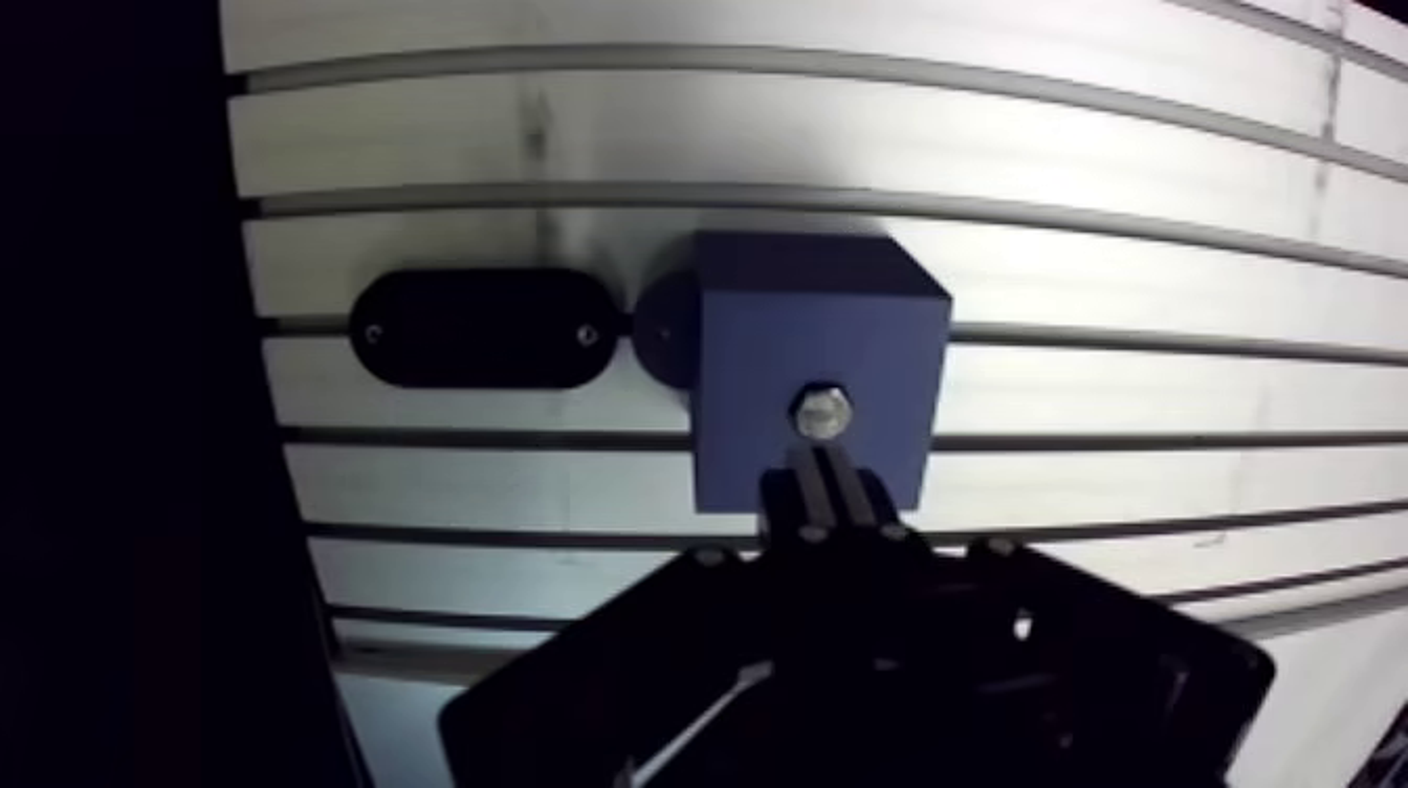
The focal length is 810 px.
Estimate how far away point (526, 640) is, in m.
0.372
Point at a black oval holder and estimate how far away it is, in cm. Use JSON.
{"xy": [485, 327], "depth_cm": 29.0}
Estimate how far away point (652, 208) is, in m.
0.284
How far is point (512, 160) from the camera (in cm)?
27.4
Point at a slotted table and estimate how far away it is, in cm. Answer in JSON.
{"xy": [1174, 252], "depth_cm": 28.8}
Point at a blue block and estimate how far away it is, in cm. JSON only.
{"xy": [814, 388], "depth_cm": 23.6}
